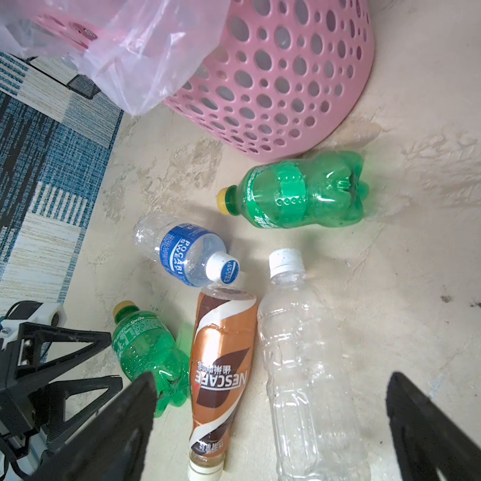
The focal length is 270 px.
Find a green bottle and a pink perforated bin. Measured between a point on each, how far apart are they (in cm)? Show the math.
Green bottle: pixel (288, 194), depth ≈ 23.2 cm
Pink perforated bin: pixel (274, 89), depth ≈ 21.7 cm
Offset across the image ≈ 7.8 cm
Depth offset = 23.2 - 21.7 = 1.5 cm
Distance = √(offset across the image² + depth offset²) = √(7.8² + 1.5²) = 7.9 cm
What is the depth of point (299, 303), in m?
0.207
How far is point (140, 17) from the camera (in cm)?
13.8
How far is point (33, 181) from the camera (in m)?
0.603
